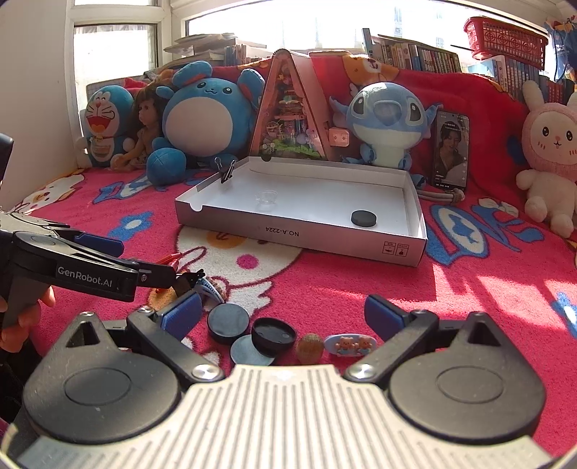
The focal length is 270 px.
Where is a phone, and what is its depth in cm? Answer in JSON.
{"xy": [451, 152], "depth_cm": 44.2}
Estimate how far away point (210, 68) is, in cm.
48.9
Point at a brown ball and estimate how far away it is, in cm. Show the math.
Pixel: (309, 347)
Endpoints: (295, 349), (324, 349)
Size in the image = 324 − 295 = 29 px
Real size ≈ 1.9 cm
Depth = focal length × real size ÷ size in the image = 270 × 1.9 ÷ 29 = 17.7 cm
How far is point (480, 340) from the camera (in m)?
0.066
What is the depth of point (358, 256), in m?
0.274
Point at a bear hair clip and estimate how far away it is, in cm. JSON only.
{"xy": [352, 345], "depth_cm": 17.4}
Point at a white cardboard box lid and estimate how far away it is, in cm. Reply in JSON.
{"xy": [289, 235], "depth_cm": 28.9}
